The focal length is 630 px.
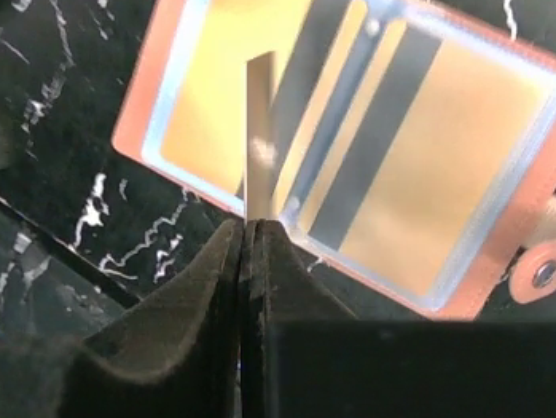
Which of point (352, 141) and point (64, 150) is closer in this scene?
point (352, 141)

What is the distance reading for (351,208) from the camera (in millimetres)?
229

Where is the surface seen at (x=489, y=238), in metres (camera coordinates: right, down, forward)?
(0.073, 0.010, 0.218)

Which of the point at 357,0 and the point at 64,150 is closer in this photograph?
the point at 357,0

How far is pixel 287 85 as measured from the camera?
0.222 m

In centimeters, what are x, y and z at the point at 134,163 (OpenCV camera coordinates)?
(-6.2, -2.0, 26.9)

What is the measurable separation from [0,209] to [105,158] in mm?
73

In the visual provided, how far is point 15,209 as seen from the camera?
30.2 cm

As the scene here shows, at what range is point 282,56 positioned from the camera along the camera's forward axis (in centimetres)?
21.9

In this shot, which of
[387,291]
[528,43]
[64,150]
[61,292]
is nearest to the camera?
[528,43]

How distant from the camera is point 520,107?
0.198 meters

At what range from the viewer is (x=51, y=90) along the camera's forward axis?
0.894 ft

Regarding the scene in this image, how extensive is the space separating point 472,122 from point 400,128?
0.024m

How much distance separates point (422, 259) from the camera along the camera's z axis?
0.227 meters

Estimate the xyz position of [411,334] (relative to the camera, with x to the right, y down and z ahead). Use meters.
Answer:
(0.008, 0.008, 0.039)

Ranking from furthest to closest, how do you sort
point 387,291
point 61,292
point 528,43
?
point 61,292, point 387,291, point 528,43

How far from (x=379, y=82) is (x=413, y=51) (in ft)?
0.049

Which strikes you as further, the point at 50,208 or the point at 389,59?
the point at 50,208

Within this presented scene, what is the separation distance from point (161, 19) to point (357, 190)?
9.9cm

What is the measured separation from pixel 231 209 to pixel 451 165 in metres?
0.085

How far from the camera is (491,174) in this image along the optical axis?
20.8 cm

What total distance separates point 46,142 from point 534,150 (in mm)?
205

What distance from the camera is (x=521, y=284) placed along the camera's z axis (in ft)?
0.602
